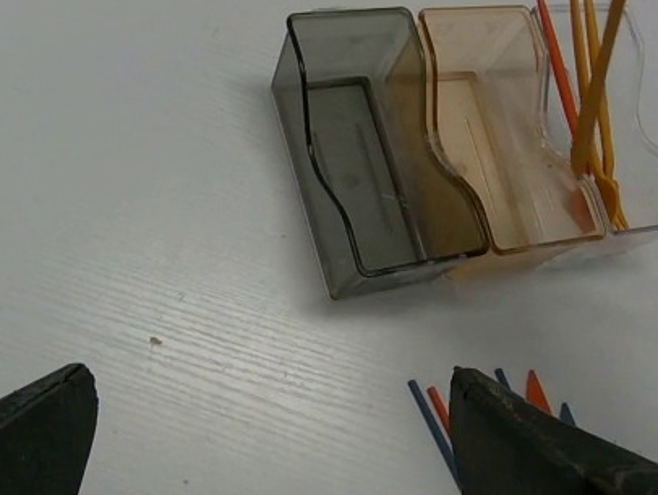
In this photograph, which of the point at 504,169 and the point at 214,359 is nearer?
the point at 214,359

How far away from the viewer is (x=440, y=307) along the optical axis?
412 mm

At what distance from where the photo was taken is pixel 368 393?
1.239 feet

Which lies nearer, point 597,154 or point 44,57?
point 44,57

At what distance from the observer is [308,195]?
1.335 feet

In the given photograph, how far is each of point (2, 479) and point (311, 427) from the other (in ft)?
0.90

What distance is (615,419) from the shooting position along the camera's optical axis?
42.0cm

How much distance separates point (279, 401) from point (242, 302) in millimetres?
62

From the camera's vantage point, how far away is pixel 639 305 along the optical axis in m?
0.46

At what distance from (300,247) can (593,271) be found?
8.38 inches

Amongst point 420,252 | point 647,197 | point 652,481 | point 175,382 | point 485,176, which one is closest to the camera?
point 652,481

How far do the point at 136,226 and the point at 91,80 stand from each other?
0.10 metres

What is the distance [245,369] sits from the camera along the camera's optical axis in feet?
1.19

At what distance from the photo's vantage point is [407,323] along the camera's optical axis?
15.79 inches

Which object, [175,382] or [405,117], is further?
[405,117]

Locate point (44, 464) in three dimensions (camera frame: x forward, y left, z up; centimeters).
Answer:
(11.4, 5.4, -4.1)

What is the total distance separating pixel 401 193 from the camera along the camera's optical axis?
1.410 feet

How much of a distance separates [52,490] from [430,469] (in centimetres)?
29.2

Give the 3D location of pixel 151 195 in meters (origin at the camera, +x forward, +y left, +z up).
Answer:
(0.381, 0.107, 0.031)

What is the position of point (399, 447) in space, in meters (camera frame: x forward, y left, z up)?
(0.372, -0.042, -0.118)

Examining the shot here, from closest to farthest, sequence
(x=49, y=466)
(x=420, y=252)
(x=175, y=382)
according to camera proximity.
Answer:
(x=49, y=466) < (x=175, y=382) < (x=420, y=252)

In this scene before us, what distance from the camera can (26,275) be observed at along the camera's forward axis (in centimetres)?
34.4

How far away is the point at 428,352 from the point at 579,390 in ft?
0.35
